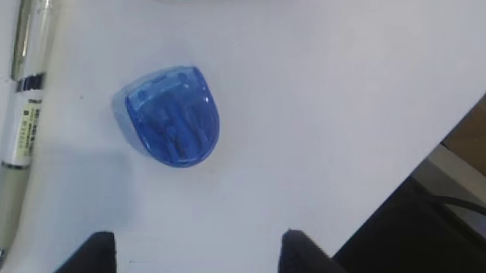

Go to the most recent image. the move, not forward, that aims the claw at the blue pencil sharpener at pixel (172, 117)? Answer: left 1.0 cm / up 1.4 cm
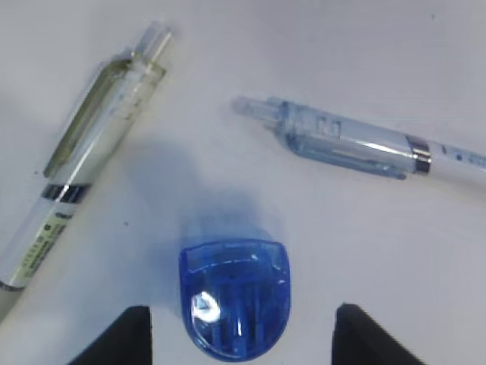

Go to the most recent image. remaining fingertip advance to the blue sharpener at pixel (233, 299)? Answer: approximately 3.2 cm
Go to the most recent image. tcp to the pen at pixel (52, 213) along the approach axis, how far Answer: approximately 3.4 cm
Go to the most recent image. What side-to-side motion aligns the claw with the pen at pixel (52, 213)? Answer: left 5.8 cm
